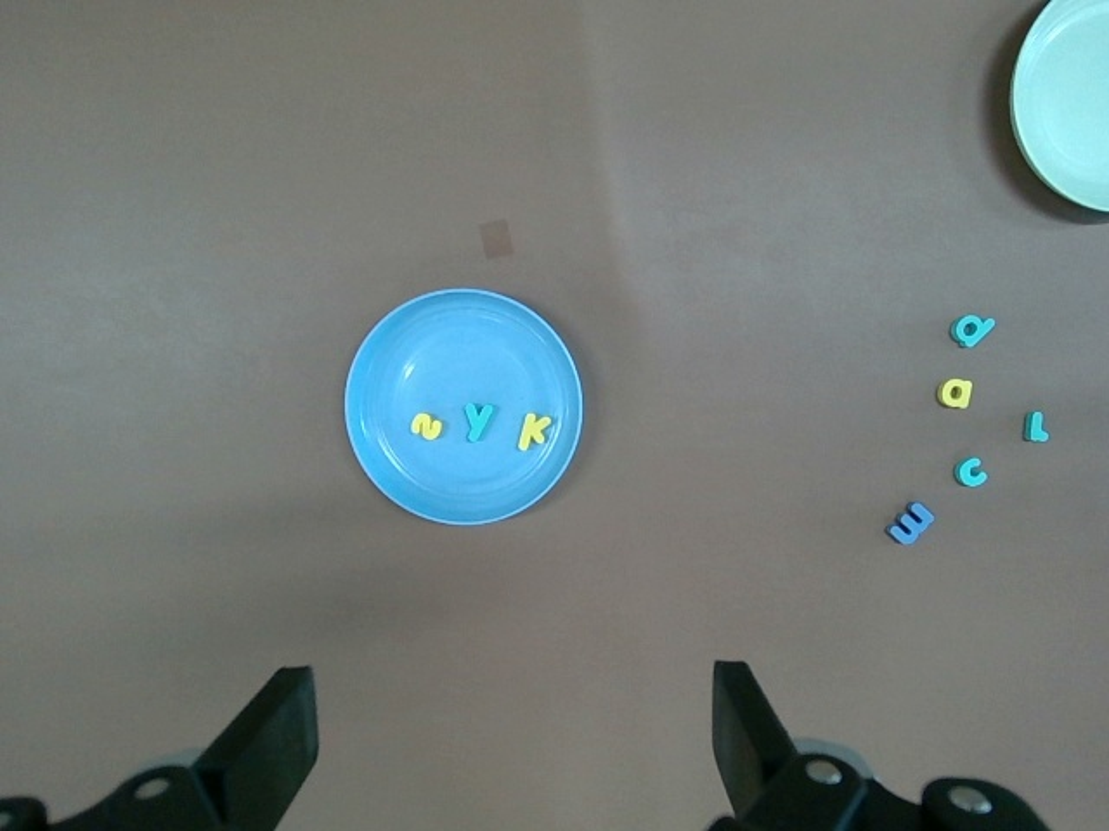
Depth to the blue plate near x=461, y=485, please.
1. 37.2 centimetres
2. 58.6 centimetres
2

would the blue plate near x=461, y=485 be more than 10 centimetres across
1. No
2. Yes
2

